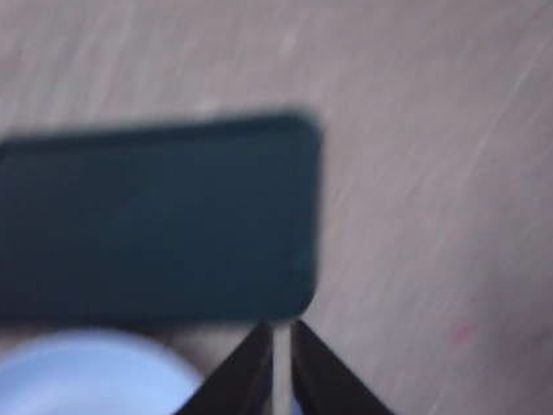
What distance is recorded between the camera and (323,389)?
9.2cm

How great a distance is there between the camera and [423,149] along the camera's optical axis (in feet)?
1.257

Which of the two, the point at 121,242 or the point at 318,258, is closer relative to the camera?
the point at 318,258

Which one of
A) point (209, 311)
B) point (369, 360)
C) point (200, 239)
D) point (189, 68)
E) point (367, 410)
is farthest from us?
point (189, 68)

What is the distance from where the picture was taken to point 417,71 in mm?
424

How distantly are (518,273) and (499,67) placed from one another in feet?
0.527

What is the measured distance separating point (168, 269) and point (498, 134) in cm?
22.4

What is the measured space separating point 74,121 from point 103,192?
0.094 metres

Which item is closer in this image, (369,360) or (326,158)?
(369,360)

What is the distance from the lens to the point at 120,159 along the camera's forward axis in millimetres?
429

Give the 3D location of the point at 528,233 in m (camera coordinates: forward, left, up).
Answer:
(0.333, -0.141, -0.014)

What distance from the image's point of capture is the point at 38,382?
0.344m

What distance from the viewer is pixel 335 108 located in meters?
0.420

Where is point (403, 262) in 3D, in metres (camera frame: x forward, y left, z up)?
(0.340, -0.073, -0.031)

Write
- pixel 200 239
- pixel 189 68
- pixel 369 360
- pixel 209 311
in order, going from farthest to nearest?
pixel 189 68 → pixel 200 239 → pixel 209 311 → pixel 369 360

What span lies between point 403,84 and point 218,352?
0.739 ft

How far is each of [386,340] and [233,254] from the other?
0.105 m

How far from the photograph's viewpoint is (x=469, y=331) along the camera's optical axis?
0.309 metres

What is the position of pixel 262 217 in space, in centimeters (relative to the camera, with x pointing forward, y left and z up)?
(37.3, 0.9, -0.6)

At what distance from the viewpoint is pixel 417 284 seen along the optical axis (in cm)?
33.1

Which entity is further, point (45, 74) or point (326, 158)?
point (45, 74)

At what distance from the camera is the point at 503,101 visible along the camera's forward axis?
0.390m

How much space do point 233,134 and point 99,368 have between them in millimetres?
179
